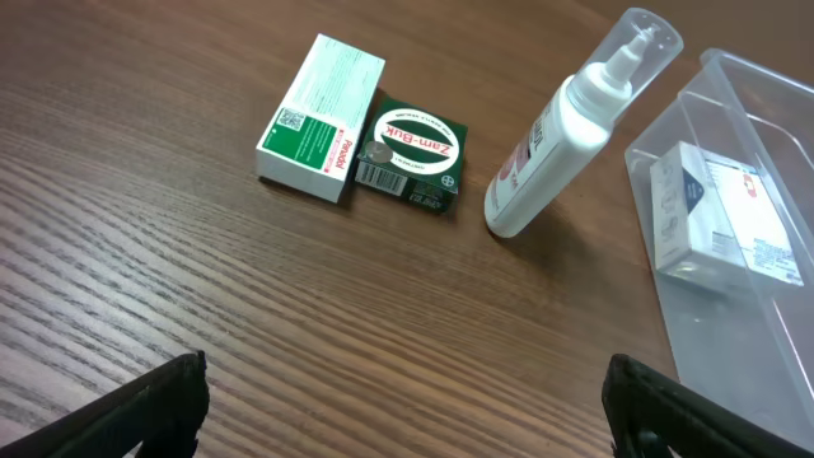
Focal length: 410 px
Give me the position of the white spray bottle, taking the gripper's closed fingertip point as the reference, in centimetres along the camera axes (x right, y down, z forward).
8.1, -8.3, 10.4
